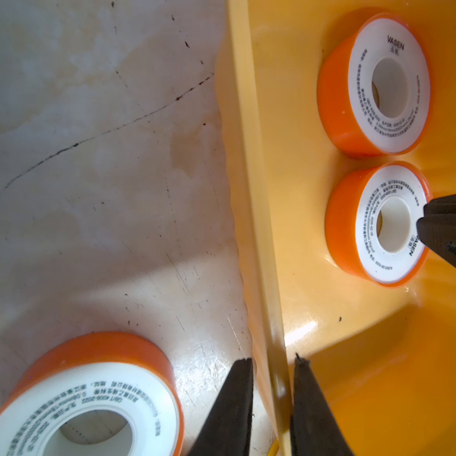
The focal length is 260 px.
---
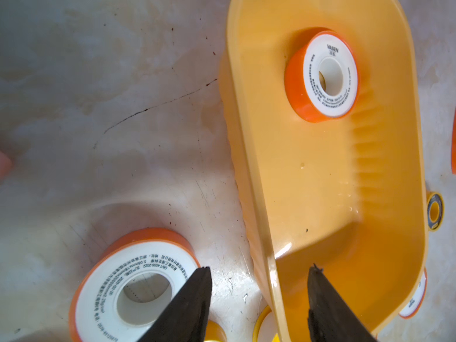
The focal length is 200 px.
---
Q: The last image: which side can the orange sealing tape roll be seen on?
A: Right
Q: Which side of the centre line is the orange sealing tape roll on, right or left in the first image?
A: Right
